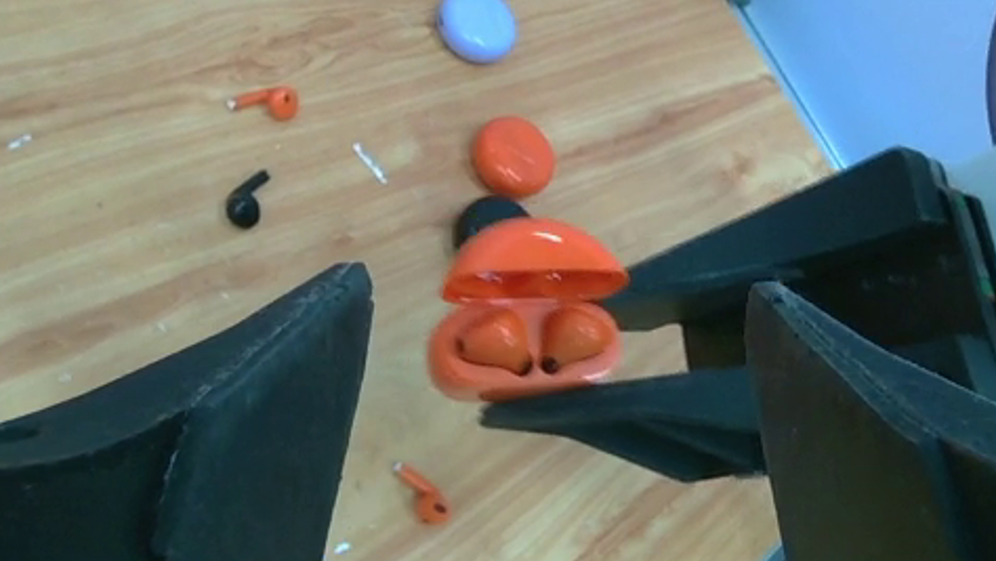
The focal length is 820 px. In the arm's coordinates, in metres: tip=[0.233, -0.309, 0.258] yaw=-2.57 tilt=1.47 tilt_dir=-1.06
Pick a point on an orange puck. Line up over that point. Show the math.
Orange puck: pixel (513, 154)
Where the gripper would land: (231, 520)
Offset right in the image ≈ 0.102 m
Offset up in the image ≈ 0.204 m
Image right, in the arm's axes = (cos(yaw), sin(yaw)) = (cos(-2.57), sin(-2.57)) = (-0.841, -0.541)
Image up, in the arm's axes = (-sin(yaw), cos(yaw)) = (0.541, -0.841)
Move = offset right × image right + offset up × image up = 0.102 × (-0.841, -0.541) + 0.204 × (0.541, -0.841) = (0.025, -0.227) m
Goal = tip + move = (0.233, -0.309) + (0.025, -0.227) = (0.258, -0.536) m
Length of the move = √(0.025² + (-0.227)²) = 0.228 m
Lined up already (within 0.02 m)? 0.228 ≥ 0.02, so no
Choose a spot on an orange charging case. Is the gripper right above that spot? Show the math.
Orange charging case: pixel (532, 267)
Where the gripper would land: (231, 520)
Offset right in the image ≈ 0.014 m
Offset up in the image ≈ 0.023 m
Image right, in the arm's axes = (cos(yaw), sin(yaw)) = (cos(-2.57), sin(-2.57)) = (-0.841, -0.541)
Image up, in the arm's axes = (-sin(yaw), cos(yaw)) = (0.541, -0.841)
Move = offset right × image right + offset up × image up = 0.014 × (-0.841, -0.541) + 0.023 × (0.541, -0.841) = (0.001, -0.027) m
Goal = tip + move = (0.233, -0.309) + (0.001, -0.027) = (0.234, -0.336) m
Length of the move = √(0.001² + (-0.027)²) = 0.027 m
Lined up (within 0.02 m)? 0.027 ≥ 0.02, so no
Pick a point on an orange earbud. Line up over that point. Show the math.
Orange earbud: pixel (429, 505)
Where the gripper would land: (231, 520)
Offset right in the image ≈ 0.080 m
Offset up in the image ≈ 0.015 m
Image right, in the arm's axes = (cos(yaw), sin(yaw)) = (cos(-2.57), sin(-2.57)) = (-0.841, -0.541)
Image up, in the arm's axes = (-sin(yaw), cos(yaw)) = (0.541, -0.841)
Move = offset right × image right + offset up × image up = 0.080 × (-0.841, -0.541) + 0.015 × (0.541, -0.841) = (-0.059, -0.056) m
Goal = tip + move = (0.233, -0.309) + (-0.059, -0.056) = (0.174, -0.365) m
Length of the move = √((-0.059)² + (-0.056)²) = 0.081 m
Lined up already (within 0.02 m)? 0.081 ≥ 0.02, so no
